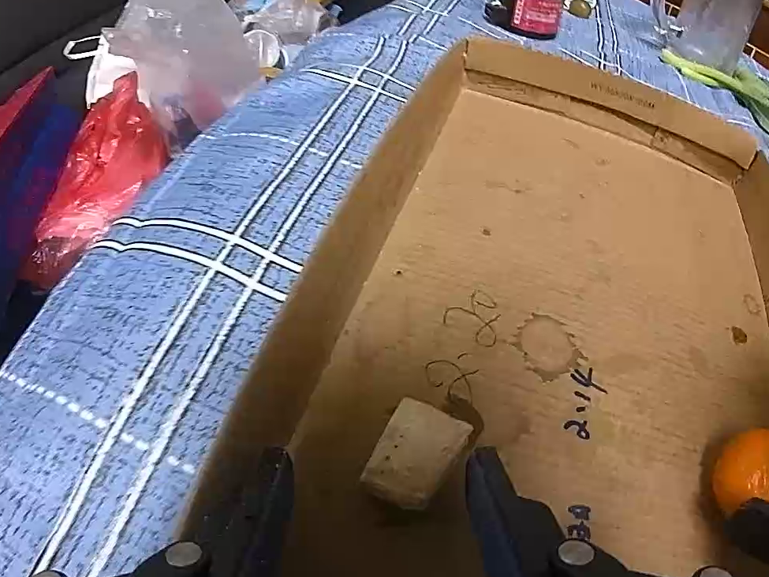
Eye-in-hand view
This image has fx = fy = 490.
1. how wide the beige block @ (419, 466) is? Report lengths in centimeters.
2.1
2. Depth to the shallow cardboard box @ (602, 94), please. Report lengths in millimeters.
246
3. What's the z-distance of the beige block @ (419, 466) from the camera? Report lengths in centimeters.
12.1
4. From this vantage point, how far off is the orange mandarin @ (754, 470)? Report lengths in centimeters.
12.1
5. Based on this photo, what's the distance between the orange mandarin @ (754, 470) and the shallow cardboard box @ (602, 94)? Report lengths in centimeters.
22.8
